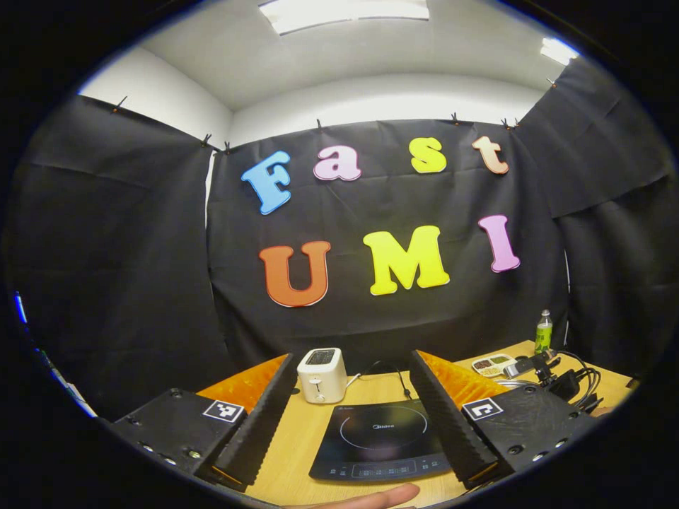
In the real scene, point [302, 201] and point [409, 182] are separated by 498 millimeters, point to point.
The image puts point [409, 182] at a depth of 954 millimeters.
Seen from the camera, point [515, 166] lies at a depth of 854 millimeters.
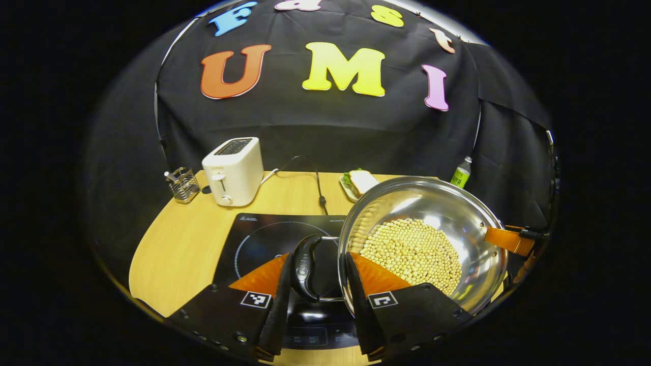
In the real scene, point [383, 194] and point [228, 282] are separated by 294 millimeters, point to point.
The image puts point [363, 199] at a depth of 196 millimeters.
Seen from the camera, point [311, 63] lies at a depth of 474 millimeters.
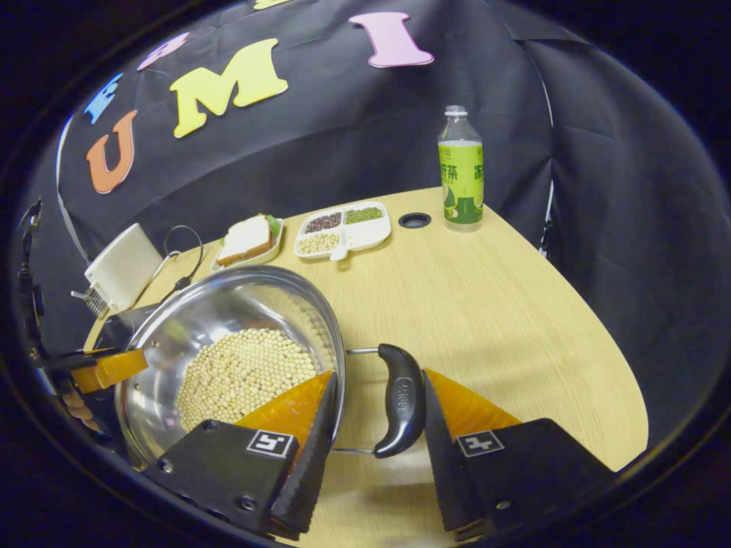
In the real scene, point [332, 98] and point [388, 108] are separated by 146 millimeters, point to point.
The image puts point [332, 98] at a depth of 460 millimeters.
Seen from the camera, point [244, 377] lies at a depth of 190 millimeters.
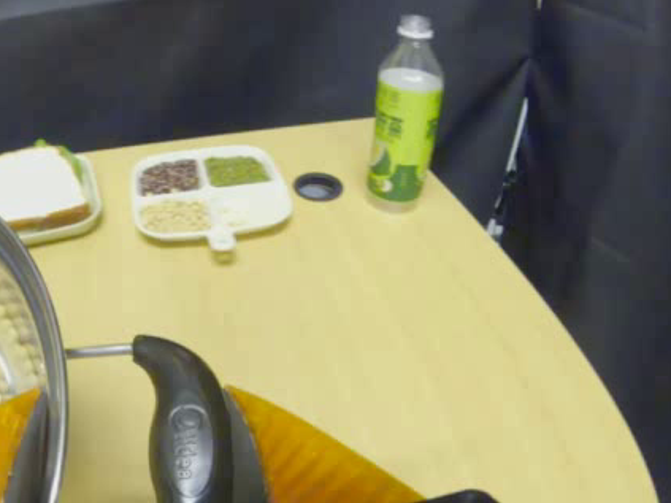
In the real scene, point [414, 46] and point [183, 502] are separated by 441 millimeters, point to point.
The image puts point [508, 21] at a depth of 804 millimeters.
Seen from the camera, point [465, 168] lies at a depth of 992 millimeters.
